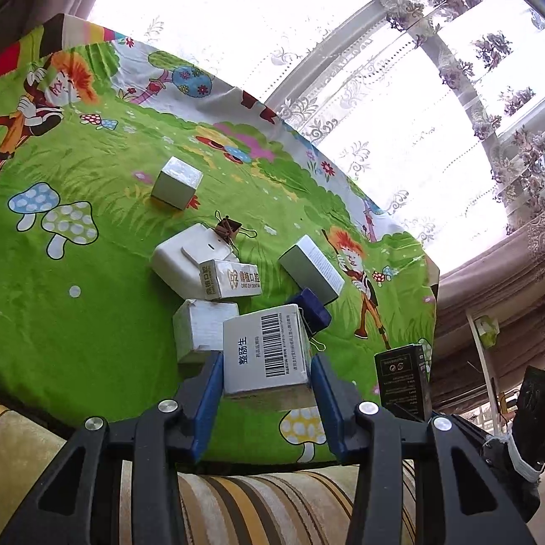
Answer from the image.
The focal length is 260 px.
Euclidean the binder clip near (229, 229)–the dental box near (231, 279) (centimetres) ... 7.3
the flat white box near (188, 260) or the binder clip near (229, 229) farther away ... binder clip
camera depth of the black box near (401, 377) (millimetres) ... 183
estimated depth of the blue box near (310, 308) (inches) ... 10.9
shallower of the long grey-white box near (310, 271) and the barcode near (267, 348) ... barcode
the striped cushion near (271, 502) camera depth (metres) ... 0.116
